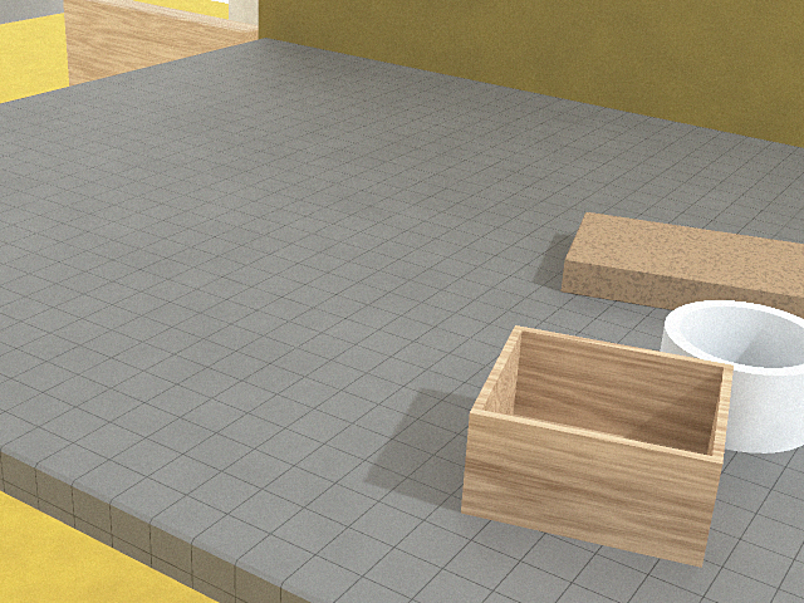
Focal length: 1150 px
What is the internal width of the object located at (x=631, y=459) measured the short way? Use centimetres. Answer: approximately 9.0 cm
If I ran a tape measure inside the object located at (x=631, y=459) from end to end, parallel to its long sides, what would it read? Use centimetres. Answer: approximately 10.6 cm
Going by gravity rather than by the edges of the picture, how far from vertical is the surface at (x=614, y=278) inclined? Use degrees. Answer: approximately 0 degrees
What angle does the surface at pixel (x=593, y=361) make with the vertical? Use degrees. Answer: approximately 0 degrees
